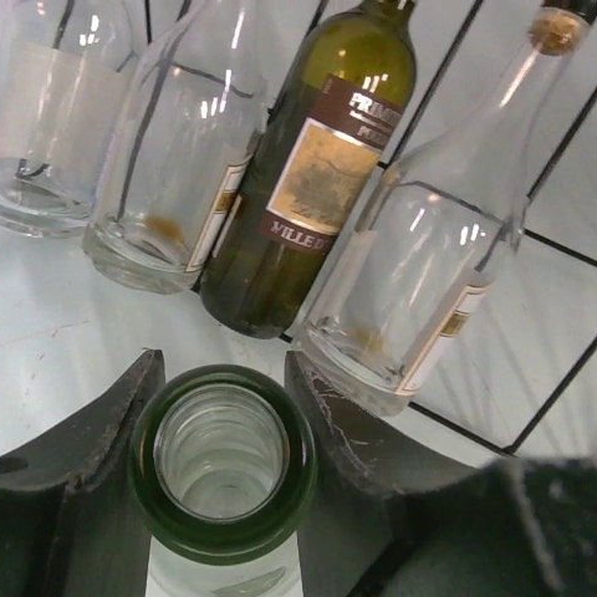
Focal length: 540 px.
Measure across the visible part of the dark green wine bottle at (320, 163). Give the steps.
Physical size ≈ 6.8 cm
Opposite edges: (263, 137), (364, 183)
Apparent size = √((364 − 263)² + (183 − 137)²) = 111 px
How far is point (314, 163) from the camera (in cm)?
31.2
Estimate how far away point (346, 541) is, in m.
0.073
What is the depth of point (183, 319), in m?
0.410
